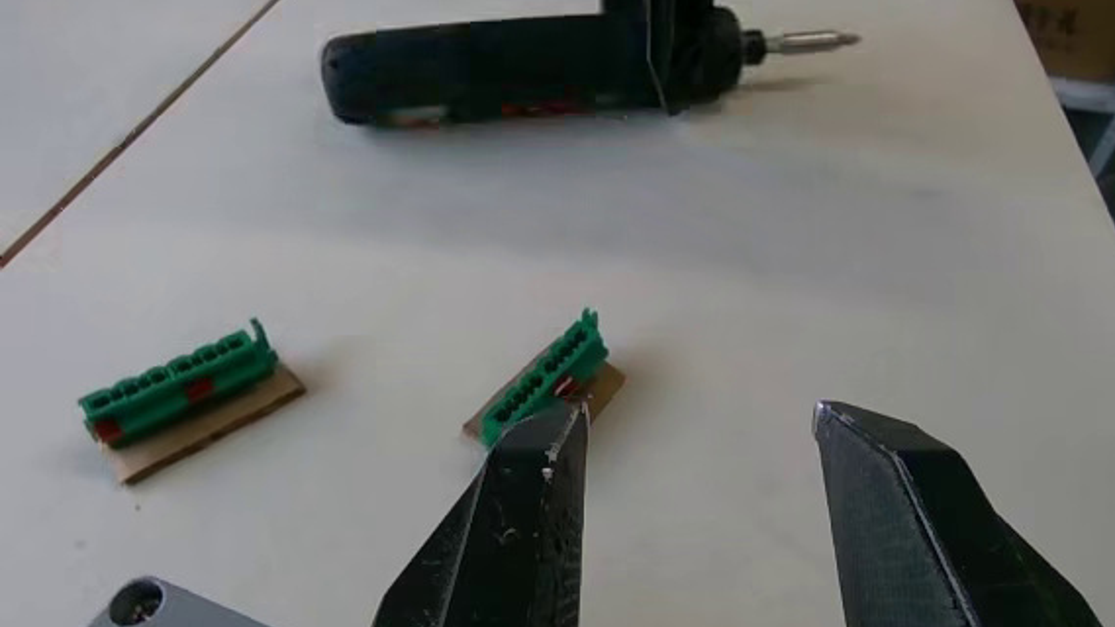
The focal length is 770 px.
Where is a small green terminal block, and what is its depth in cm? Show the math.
Location: (138, 406)
Edges: (168, 362), (190, 410)
Size in pixels = sqrt((190 - 168)^2 + (410 - 362)^2) = 53 px
Physical size: about 1.4 cm
Depth = focal length * physical size / size in pixels = 770 * 1.4 / 53 = 20.3 cm
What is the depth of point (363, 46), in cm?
28.3
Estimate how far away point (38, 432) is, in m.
0.196
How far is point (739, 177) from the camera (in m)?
0.289
